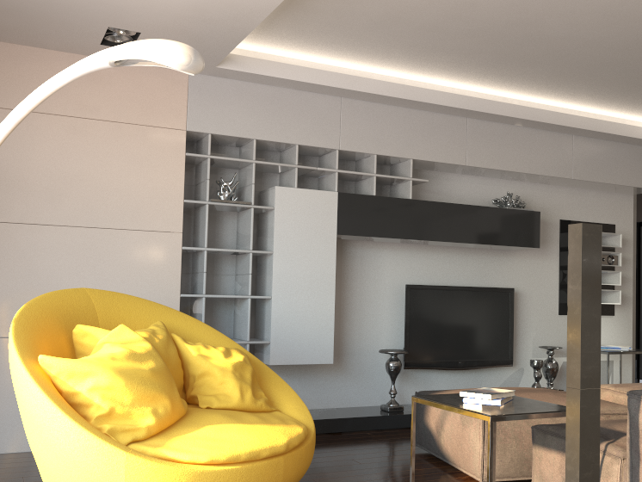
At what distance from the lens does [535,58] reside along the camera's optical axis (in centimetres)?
519

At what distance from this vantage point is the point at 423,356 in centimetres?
619

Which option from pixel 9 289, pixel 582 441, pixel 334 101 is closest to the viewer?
pixel 582 441

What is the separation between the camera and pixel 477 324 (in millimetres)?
6408

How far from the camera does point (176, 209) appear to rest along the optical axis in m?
5.24

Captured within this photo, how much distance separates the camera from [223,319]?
5684mm

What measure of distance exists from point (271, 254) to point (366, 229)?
0.77 m

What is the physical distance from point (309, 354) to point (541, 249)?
2637mm

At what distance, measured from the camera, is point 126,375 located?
120 inches

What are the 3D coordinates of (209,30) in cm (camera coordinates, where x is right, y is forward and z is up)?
(-63, 447, 121)

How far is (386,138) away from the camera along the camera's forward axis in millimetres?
5889

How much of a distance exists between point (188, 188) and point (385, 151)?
1.50 m

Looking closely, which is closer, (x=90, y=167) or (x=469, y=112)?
(x=90, y=167)

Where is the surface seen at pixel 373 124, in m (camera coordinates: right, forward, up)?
(0.41, 5.86, 0.90)

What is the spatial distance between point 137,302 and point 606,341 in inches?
194

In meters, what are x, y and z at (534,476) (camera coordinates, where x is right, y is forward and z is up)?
(1.02, 3.52, -1.13)

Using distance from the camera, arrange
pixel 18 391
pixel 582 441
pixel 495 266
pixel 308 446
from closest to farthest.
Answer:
pixel 582 441 → pixel 18 391 → pixel 308 446 → pixel 495 266

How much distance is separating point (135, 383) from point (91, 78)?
2.69 meters

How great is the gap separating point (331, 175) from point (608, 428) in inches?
122

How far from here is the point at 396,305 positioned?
247 inches

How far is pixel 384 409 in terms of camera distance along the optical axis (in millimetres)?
5858

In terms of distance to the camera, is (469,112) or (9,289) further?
(469,112)

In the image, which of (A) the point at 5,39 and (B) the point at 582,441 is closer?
(B) the point at 582,441
